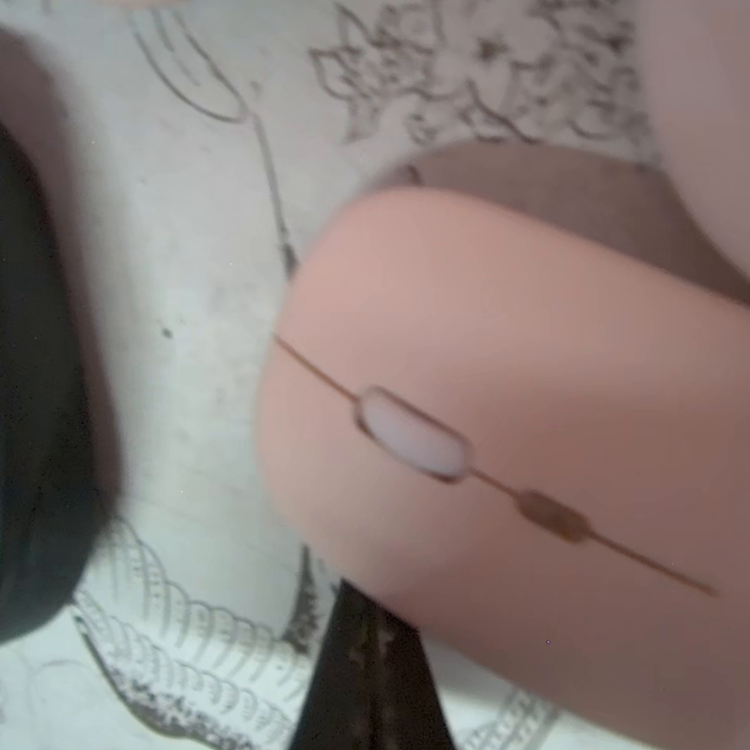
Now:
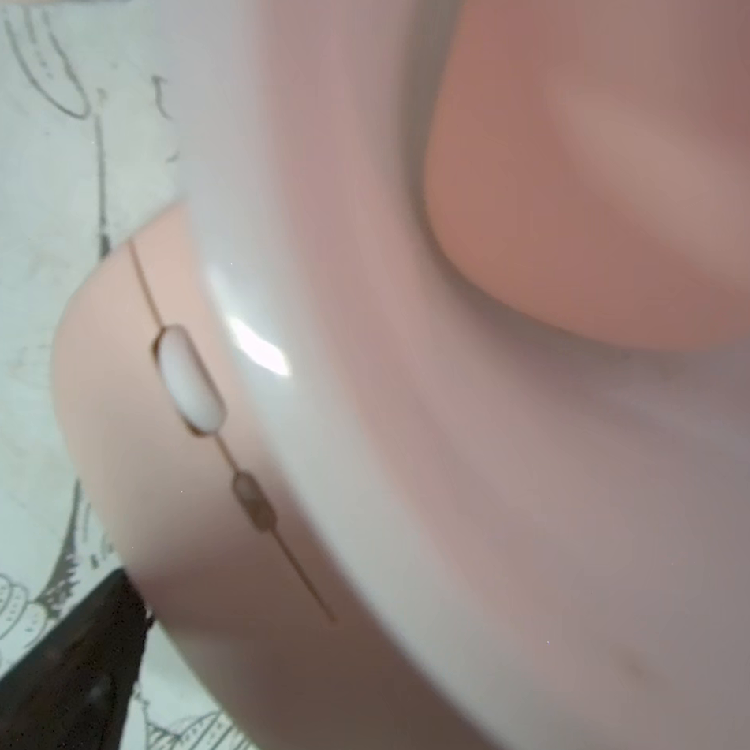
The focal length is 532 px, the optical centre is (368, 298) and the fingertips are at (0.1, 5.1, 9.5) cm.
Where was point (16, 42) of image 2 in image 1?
[152, 55]
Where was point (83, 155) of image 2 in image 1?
[247, 163]
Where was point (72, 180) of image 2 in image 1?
[240, 193]
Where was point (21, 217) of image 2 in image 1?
[193, 247]
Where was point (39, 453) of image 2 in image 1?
[257, 491]
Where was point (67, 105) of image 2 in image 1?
[220, 111]
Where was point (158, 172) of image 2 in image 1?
[336, 159]
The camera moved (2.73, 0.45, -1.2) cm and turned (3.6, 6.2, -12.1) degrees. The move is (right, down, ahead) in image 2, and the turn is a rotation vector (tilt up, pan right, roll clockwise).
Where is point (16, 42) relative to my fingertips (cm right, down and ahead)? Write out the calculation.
Same point in image 1: (152, 55)
Lens distortion: small
Corrected for the turn = (152, 55) rotated by (-3.6, -6.2, 12.1) degrees = (144, 38)
Shift in x = 144 - 16 = 128 px
Pixels from centre = 144 - 368 = -224 px
Depth = (focal length * move right - pixels from centre * move ahead) / shift = (532 * 2.73 - (-224) * (-1.2)) / 128 = (1452.36 - 268.8) / 128 = 1183.56 / 128 = 9.2 cm
Right of the camera ~ -6.1 cm
Down from the camera ~ -4.1 cm
Offset = (right, down, depth) - fingertips = (-6.1, -4.1, 9.2) - (0.1, 5.1, 9.5) = (-6.2, -9.2, -0.3) cm
Between the fingers? no
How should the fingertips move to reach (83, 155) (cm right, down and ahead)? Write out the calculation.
Same point in image 1: (247, 163)
Lens distortion: small
Corrected for the turn = (247, 163) rotated by (-3.6, -6.2, 12.1) degrees = (216, 166)
Shift in x = 216 - 83 = 133 px
Pixels from centre = 216 - 368 = -152 px
Depth = (focal length * move right - pixels from centre * move ahead) / shift = (532 * 2.73 - (-152) * (-1.2)) / 133 = (1452.36 - 182.4) / 133 = 1269.96 / 133 = 9.5 cm
Right of the camera ~ -5.1 cm
Down from the camera ~ -2.4 cm
Offset = (right, down, depth) - fingertips = (-5.1, -2.4, 9.5) - (0.1, 5.1, 9.5) = (-5.2, -7.5, 0.0) cm
Between the fingers? no
